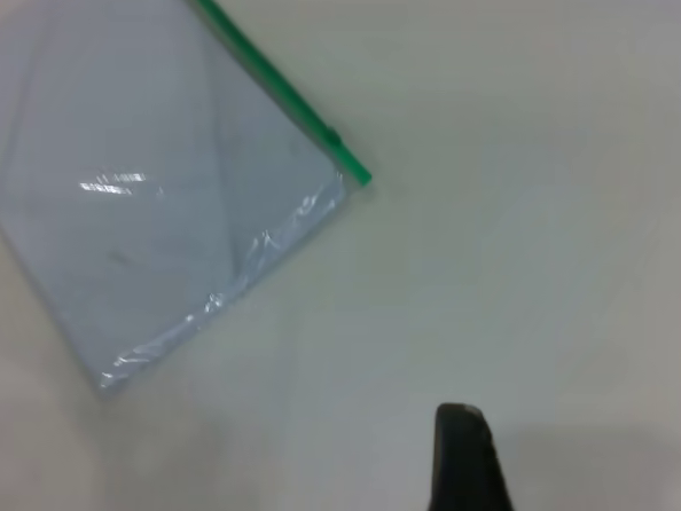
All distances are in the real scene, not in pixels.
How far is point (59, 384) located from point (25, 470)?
0.190 ft

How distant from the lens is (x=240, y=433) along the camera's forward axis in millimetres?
437

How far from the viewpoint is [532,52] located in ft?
1.574

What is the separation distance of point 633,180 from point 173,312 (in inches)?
12.16

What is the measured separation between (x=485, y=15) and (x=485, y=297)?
0.201 m

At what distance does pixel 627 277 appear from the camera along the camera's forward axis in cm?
43.1

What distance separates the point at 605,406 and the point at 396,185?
7.38 inches

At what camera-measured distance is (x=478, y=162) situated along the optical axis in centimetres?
46.4

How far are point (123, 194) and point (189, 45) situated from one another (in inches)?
4.82

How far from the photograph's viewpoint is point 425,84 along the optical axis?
484mm

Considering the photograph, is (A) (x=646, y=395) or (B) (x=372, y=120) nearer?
(A) (x=646, y=395)

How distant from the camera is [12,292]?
0.489 meters

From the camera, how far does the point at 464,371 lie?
1.405 feet

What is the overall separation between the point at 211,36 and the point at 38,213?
18.0cm

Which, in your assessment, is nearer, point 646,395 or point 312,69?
point 646,395

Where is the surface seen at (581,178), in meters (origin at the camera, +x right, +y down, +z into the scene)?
(0.154, -0.049, 0.451)

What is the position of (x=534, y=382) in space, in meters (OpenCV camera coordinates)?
(0.116, 0.076, 0.421)

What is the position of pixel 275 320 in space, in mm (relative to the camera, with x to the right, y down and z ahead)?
(-42, 42, 454)

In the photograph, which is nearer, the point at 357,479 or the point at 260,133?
the point at 357,479

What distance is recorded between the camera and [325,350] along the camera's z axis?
0.444m

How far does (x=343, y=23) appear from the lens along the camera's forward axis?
0.506m
